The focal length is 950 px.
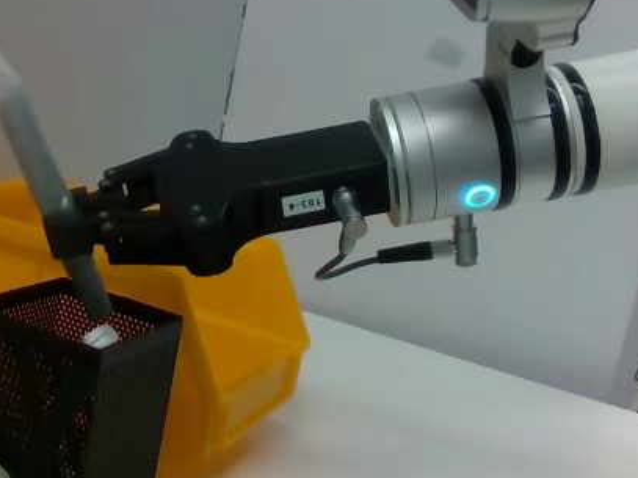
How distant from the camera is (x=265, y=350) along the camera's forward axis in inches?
23.83

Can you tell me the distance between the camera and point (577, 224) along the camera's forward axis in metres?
0.87

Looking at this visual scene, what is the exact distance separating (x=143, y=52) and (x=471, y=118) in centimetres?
42.8

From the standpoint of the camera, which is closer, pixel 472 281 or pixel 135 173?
pixel 135 173

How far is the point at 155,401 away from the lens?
0.44 m

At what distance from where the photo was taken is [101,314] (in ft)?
1.45

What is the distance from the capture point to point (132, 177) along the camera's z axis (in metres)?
0.40

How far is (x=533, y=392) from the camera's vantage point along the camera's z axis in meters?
0.82

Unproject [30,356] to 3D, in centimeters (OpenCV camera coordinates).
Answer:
(-12.1, 4.9, 39.5)

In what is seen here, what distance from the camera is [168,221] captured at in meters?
0.38

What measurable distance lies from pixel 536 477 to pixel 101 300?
34.6 centimetres

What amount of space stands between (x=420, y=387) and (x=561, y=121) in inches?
16.71

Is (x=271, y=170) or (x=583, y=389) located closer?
(x=271, y=170)

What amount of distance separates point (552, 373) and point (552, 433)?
163mm

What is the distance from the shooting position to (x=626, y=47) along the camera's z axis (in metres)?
0.84

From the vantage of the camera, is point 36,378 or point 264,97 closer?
point 36,378

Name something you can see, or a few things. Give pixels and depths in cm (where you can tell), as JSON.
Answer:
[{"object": "grey glue tube", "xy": [46, 195]}, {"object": "pen holder", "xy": [68, 430], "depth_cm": 39.4}, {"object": "trash can", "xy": [217, 329], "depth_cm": 61.9}]

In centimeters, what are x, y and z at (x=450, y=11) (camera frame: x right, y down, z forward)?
(11.8, -20.5, 86.6)
